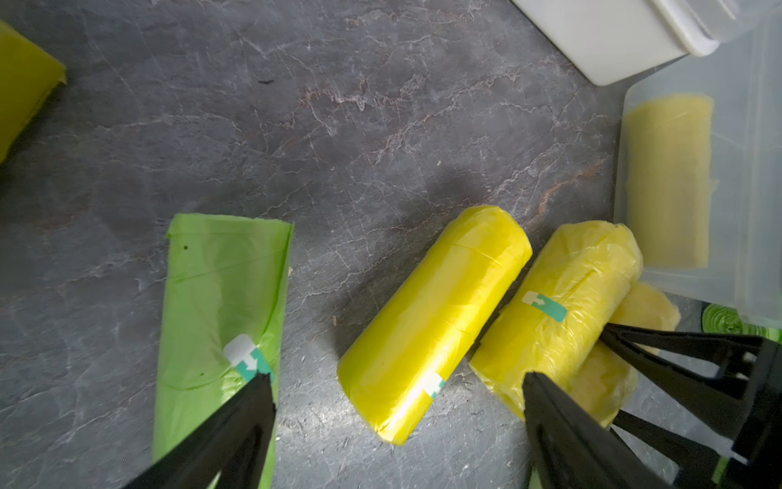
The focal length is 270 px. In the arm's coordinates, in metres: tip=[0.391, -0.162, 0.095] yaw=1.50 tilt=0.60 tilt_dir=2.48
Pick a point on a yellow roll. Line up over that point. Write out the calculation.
Yellow roll: pixel (395, 369)
Where the gripper would land: (355, 335)
Error right in the picture ≈ 0.015 m
Error up in the picture ≈ -0.011 m
Picture right, in the arm's axes = (cos(yaw), sin(yaw)) = (cos(1.50), sin(1.50)) = (0.071, 0.997)
Picture up, in the arm's axes = (-sin(yaw), cos(yaw)) = (-0.997, 0.071)
Move = error right × picture right + error up × picture up = 0.015 × (0.071, 0.997) + (-0.011) × (-0.997, 0.071) = (0.012, 0.014) m
New position = tip + move = (0.391, -0.162) + (0.012, 0.014) = (0.403, -0.148) m
Length of the move = √(0.012² + 0.014²) = 0.018 m
Lined up to begin with (within 0.02 m)? 0.018 < 0.02, so yes
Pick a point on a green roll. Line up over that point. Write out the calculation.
Green roll: pixel (226, 284)
Where the gripper would land: (355, 335)
Error right in the picture ≈ -0.058 m
Error up in the picture ≈ 0.033 m
Picture right, in the arm's axes = (cos(yaw), sin(yaw)) = (cos(1.50), sin(1.50)) = (0.071, 0.997)
Picture up, in the arm's axes = (-sin(yaw), cos(yaw)) = (-0.997, 0.071)
Move = error right × picture right + error up × picture up = -0.058 × (0.071, 0.997) + 0.033 × (-0.997, 0.071) = (-0.037, -0.055) m
New position = tip + move = (0.391, -0.162) + (-0.037, -0.055) = (0.354, -0.217) m
Length of the move = √((-0.037)² + (-0.055)²) = 0.066 m
Lined up to begin with (within 0.02 m)? 0.066 ≥ 0.02, so no
